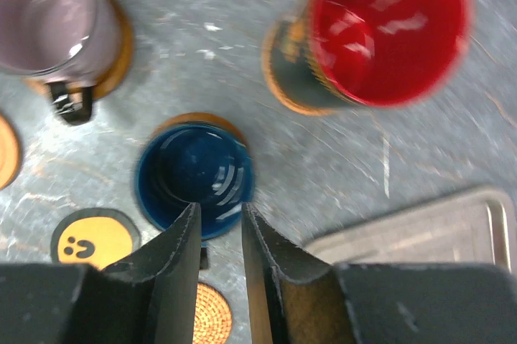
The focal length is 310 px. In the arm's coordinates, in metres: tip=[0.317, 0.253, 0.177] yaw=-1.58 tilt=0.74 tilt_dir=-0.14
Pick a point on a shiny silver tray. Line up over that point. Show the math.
Shiny silver tray: pixel (459, 228)
Where the gripper would land: (205, 167)
Gap right in the image ≈ 0.294 m
Gap up in the image ≈ -0.080 m
Image right, in the arm's axes = (cos(yaw), sin(yaw)) = (cos(-1.58), sin(-1.58)) = (-0.009, -1.000)
Image up, in the arm's axes = (-sin(yaw), cos(yaw)) = (1.000, -0.009)
Move = gap right * image right + gap up * image up = 0.294 * (-0.009, -1.000) + (-0.080) * (1.000, -0.009) = (-0.083, -0.293) m
Goal = tip + move = (0.317, 0.253) + (-0.083, -0.293) = (0.234, -0.040) m
Length of the move = sqrt((-0.083)^2 + (-0.293)^2) = 0.305 m
Lined up to begin with (within 0.02 m)? 0.305 >= 0.02, so no
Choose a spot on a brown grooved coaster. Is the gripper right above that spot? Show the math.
Brown grooved coaster: pixel (108, 82)
Where the gripper would land: (205, 167)
Gap right in the image ≈ -0.086 m
Gap up in the image ≈ 0.080 m
Image right, in the arm's axes = (cos(yaw), sin(yaw)) = (cos(-1.58), sin(-1.58)) = (-0.009, -1.000)
Image up, in the arm's axes = (-sin(yaw), cos(yaw)) = (1.000, -0.009)
Move = gap right * image right + gap up * image up = -0.086 * (-0.009, -1.000) + 0.080 * (1.000, -0.009) = (0.081, 0.085) m
Goal = tip + move = (0.317, 0.253) + (0.081, 0.085) = (0.398, 0.338) m
Length of the move = sqrt(0.081^2 + 0.085^2) = 0.117 m
Lined up (within 0.02 m)? 0.117 >= 0.02, so no
